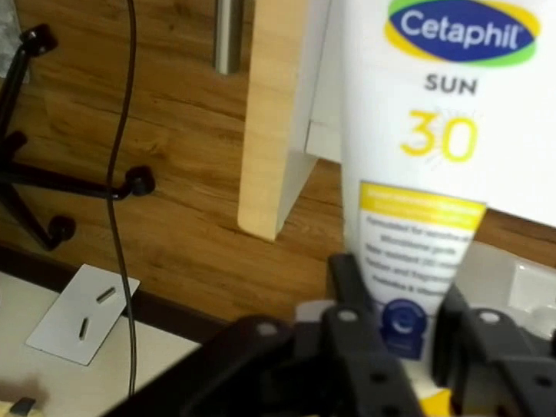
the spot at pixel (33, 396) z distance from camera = 1.49 m
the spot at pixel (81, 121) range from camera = 1.38 m
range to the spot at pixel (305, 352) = 0.12 m
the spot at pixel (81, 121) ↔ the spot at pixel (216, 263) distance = 0.51 m
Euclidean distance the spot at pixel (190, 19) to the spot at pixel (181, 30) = 0.03 m
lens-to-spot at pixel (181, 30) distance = 1.14 m
